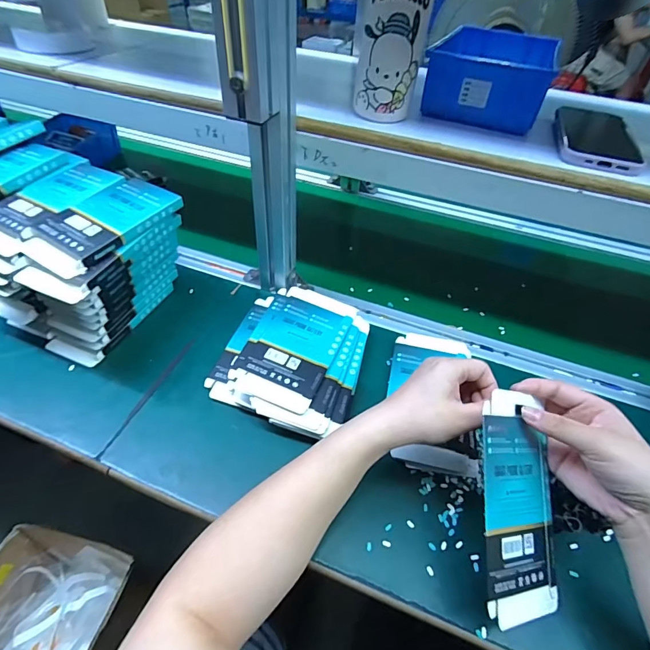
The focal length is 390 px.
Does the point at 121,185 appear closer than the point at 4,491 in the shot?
Yes

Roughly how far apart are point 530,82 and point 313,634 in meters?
0.961

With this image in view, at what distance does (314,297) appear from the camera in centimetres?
52.2

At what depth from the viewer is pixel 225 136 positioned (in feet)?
1.571

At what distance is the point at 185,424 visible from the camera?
42.6 centimetres

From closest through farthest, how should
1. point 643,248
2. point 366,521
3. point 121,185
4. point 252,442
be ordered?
point 366,521 → point 252,442 → point 121,185 → point 643,248

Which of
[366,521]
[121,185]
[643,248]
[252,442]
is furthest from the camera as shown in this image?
[643,248]

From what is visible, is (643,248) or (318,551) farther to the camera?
(643,248)

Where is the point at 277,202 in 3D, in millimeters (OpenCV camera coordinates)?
(-57, -145, 465)

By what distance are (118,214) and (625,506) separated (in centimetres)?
53.4

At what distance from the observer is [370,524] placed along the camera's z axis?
36.6 centimetres

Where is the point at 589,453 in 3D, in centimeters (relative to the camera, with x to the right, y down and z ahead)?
(19.9, 9.7, 29.4)

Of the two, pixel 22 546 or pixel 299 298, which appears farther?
pixel 22 546

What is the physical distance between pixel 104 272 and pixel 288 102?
10.08 inches

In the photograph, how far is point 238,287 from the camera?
577 mm

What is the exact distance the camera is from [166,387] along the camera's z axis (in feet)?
1.486

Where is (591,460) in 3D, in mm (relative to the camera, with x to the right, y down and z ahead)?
(202, 102, 295)

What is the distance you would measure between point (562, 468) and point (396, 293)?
12.57 inches

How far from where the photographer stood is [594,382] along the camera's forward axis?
49.8cm

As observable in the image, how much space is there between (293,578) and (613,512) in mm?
254

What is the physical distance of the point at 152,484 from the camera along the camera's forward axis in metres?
0.381

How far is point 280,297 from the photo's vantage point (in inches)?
20.23

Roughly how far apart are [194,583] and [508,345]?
1.479ft
